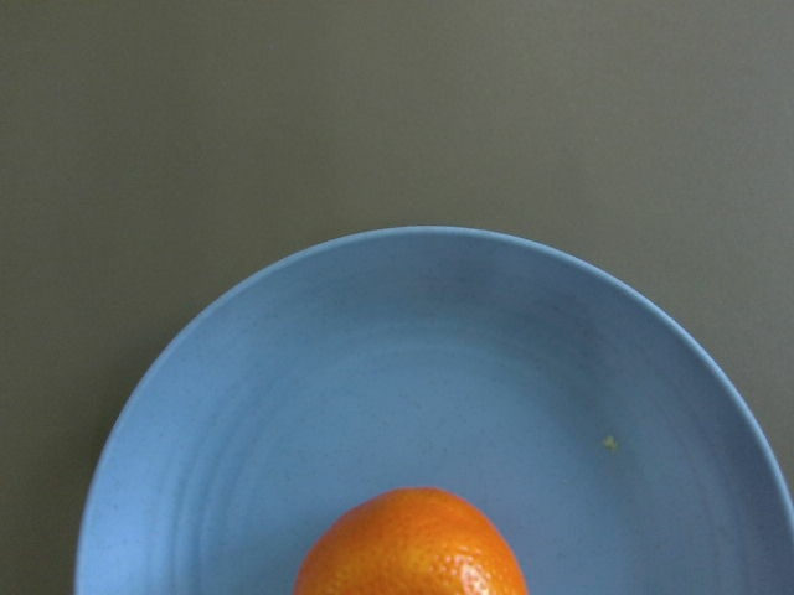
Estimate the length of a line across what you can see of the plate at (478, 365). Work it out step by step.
True size: about 20.0 cm
Edge pixels: (123, 410), (748, 410)
Size in the image = 748 - 123 = 625 px
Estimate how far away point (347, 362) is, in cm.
21.1
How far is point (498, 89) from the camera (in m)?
0.227
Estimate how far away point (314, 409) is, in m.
0.212
